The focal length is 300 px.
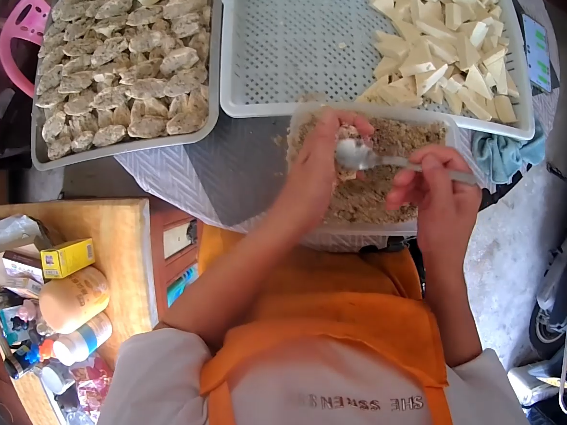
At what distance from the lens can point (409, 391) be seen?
0.20 metres

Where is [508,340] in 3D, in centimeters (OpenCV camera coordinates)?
(118.2, 63.2, 109.6)

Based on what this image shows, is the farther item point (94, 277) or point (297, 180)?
point (94, 277)

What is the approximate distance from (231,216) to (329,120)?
0.22 m

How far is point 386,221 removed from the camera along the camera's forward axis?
34.3 centimetres

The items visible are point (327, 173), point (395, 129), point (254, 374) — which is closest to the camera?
point (254, 374)

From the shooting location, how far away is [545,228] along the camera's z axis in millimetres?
1045

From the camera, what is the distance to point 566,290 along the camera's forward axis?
2.377ft

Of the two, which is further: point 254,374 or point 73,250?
point 73,250

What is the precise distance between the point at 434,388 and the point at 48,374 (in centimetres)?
84.7

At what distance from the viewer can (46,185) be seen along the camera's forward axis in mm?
1091

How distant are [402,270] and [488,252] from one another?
948 mm

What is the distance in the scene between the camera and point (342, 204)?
1.123 feet

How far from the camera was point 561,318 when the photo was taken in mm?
708

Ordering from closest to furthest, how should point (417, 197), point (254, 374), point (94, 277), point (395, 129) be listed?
point (254, 374)
point (417, 197)
point (395, 129)
point (94, 277)

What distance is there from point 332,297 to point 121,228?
0.46 meters

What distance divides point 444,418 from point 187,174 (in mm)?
408

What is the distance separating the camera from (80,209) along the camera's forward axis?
1.860ft

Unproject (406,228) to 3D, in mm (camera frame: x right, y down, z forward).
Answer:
(154, 17, 348)

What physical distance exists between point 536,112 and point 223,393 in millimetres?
631

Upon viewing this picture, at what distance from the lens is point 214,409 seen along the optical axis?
0.17 m

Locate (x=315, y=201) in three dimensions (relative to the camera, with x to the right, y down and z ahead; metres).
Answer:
(0.027, -0.010, 0.245)
